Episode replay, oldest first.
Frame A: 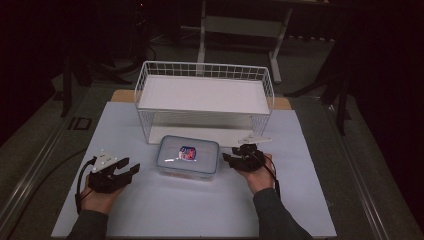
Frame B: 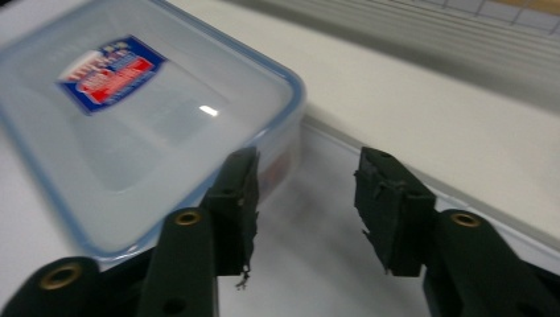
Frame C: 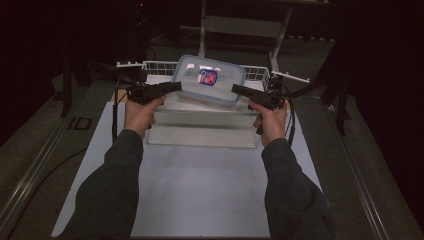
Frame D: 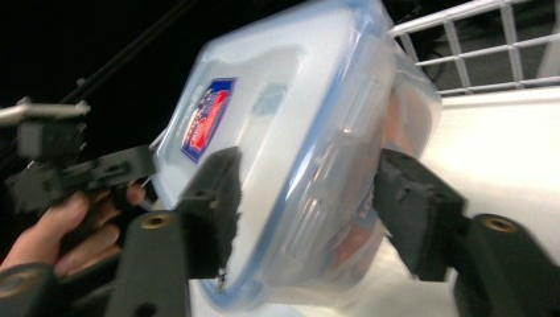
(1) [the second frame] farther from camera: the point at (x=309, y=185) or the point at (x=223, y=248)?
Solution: the point at (x=309, y=185)
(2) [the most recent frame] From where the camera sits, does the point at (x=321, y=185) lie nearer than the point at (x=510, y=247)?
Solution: no
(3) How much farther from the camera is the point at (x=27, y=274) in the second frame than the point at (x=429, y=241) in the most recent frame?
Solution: 10.4 centimetres
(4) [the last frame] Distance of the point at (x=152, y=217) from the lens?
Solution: roughly 7.3 centimetres
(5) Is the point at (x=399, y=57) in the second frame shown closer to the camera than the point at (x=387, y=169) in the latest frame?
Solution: no
